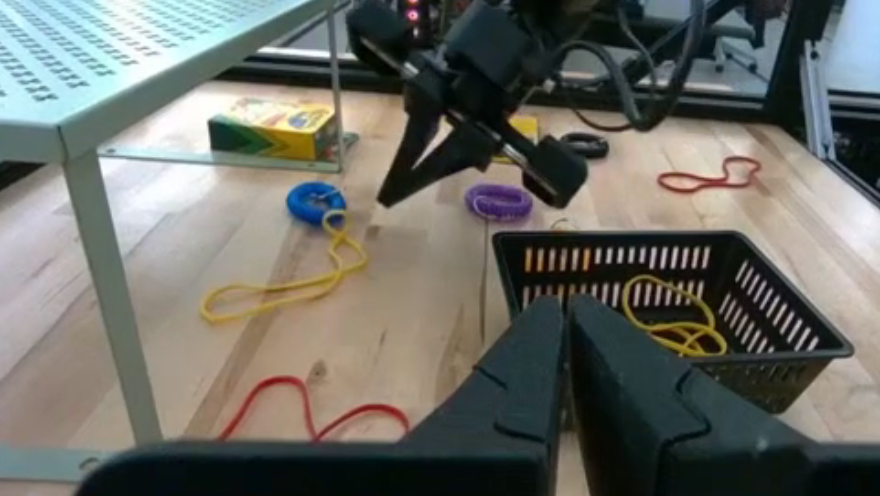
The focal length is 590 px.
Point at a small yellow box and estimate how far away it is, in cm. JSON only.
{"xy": [284, 130], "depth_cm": 52.9}
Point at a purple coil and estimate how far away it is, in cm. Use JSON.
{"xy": [500, 204], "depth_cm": 47.8}
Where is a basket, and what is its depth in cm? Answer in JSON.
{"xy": [676, 255], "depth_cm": 36.7}
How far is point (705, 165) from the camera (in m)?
0.619
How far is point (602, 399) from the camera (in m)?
0.082
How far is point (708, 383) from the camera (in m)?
0.071
